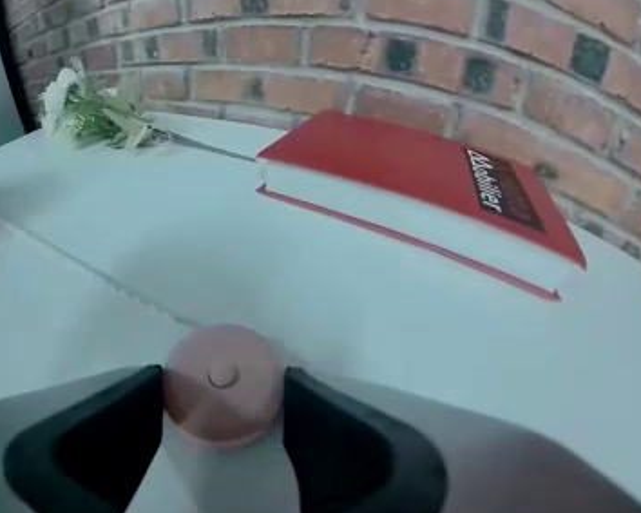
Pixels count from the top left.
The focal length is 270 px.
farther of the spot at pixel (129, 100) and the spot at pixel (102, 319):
The spot at pixel (129, 100).
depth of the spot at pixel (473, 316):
16.9 centimetres.
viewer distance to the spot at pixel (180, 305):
13.4 centimetres.
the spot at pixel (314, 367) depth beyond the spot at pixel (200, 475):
4.6 centimetres.
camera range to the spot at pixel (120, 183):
20.8 centimetres.
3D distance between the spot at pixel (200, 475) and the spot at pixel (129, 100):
40.9 centimetres.
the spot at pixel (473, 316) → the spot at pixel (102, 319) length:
21.5 centimetres.
